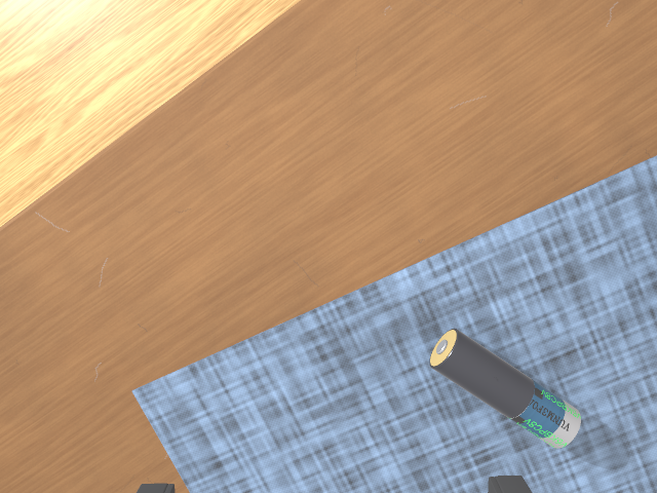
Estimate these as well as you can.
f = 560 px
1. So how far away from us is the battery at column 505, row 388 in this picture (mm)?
Estimated at 245mm.
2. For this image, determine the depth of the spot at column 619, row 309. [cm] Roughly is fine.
Looks like 26cm.
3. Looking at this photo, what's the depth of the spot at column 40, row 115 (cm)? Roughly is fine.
It's about 97cm away.
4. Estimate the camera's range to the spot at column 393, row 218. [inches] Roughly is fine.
Around 10in.
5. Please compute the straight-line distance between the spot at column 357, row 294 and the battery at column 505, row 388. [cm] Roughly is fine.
Best guess: 8cm.
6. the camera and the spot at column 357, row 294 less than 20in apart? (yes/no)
Yes.
